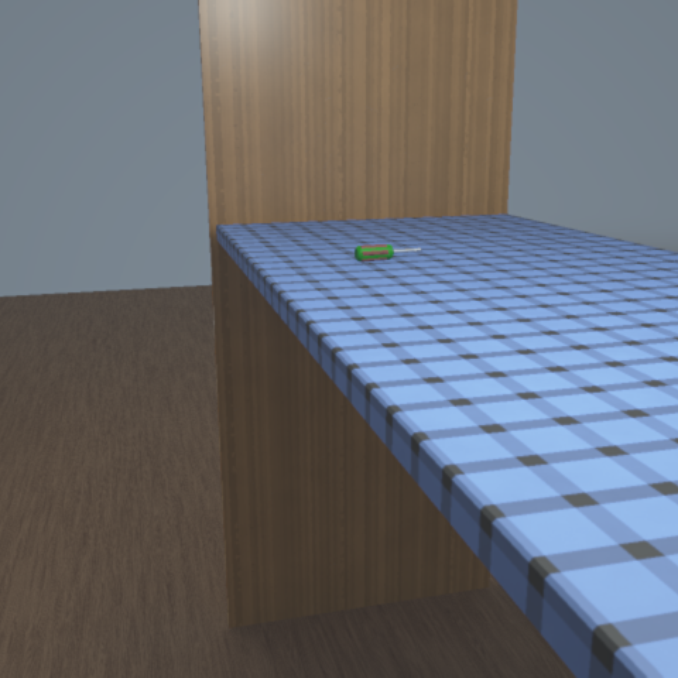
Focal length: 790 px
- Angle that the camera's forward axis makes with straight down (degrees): 75 degrees
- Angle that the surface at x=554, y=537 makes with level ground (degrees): 0 degrees
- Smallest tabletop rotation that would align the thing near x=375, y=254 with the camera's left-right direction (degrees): 20 degrees
